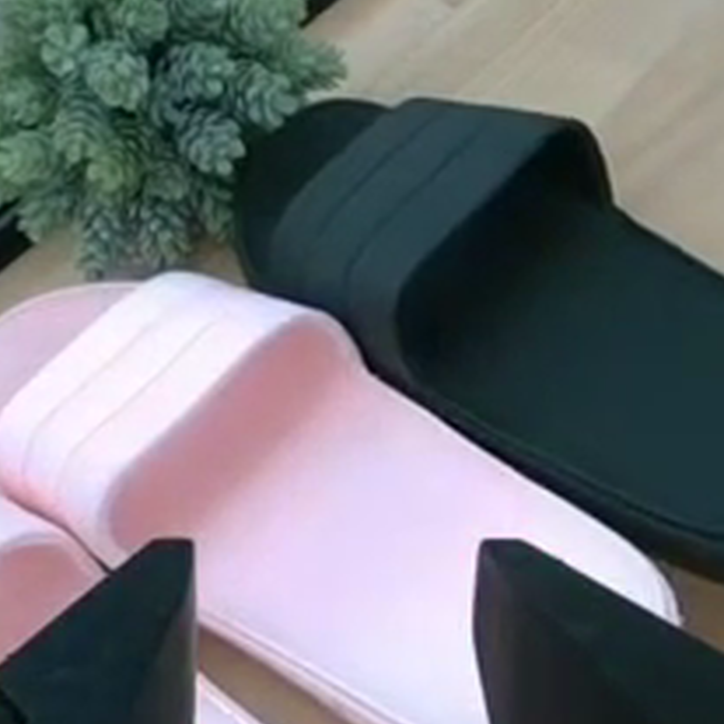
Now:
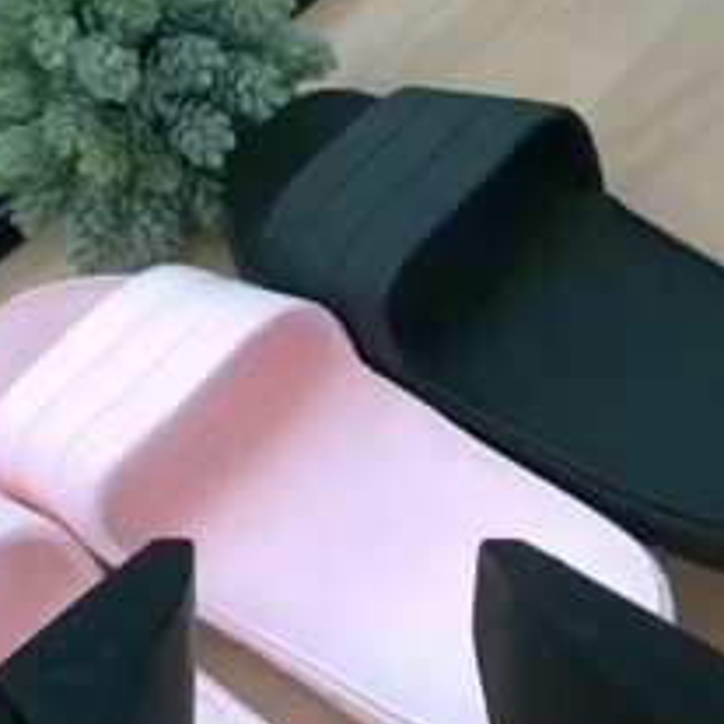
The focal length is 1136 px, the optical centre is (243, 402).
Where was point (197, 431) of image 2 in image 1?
[203, 439]
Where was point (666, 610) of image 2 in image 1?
[667, 613]
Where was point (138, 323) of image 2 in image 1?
[145, 330]
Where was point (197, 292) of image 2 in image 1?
[205, 299]
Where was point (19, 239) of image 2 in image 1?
[26, 245]
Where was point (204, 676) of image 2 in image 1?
[207, 682]
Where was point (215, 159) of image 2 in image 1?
[223, 167]
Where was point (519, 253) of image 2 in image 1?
[526, 264]
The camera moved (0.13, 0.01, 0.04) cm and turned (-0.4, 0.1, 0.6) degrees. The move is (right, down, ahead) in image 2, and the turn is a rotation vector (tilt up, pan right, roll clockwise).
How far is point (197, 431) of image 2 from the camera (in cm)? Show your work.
Match in image 1: (203, 439)
Lens distortion: small
Corrected for the turn = (203, 439) rotated by (0.4, -0.1, -0.6) degrees = (201, 431)
Disparity in x = 201 - 197 = 4 px, too small to triangulate
Depth ≈ 32.0 cm
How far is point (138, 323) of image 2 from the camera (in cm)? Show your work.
Match in image 1: (145, 330)
Lens distortion: small
Corrected for the turn = (145, 330) rotated by (0.4, -0.1, -0.6) degrees = (142, 323)
Disparity in x = 142 - 138 = 4 px, too small to triangulate
Depth ≈ 35.1 cm
